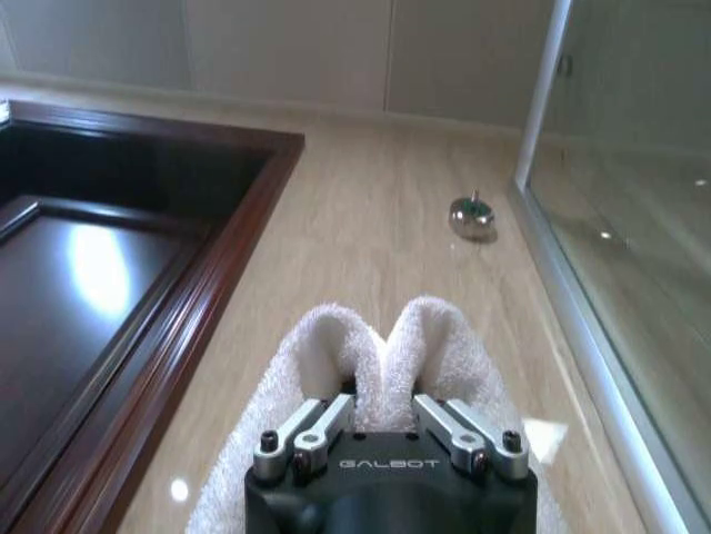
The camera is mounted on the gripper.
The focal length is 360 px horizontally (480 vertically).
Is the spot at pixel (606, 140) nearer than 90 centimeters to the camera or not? Yes.
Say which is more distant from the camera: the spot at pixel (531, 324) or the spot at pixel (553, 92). The spot at pixel (553, 92).
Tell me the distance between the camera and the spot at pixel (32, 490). Around 44.7 centimeters.
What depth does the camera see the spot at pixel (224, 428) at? Around 41.1 centimeters.
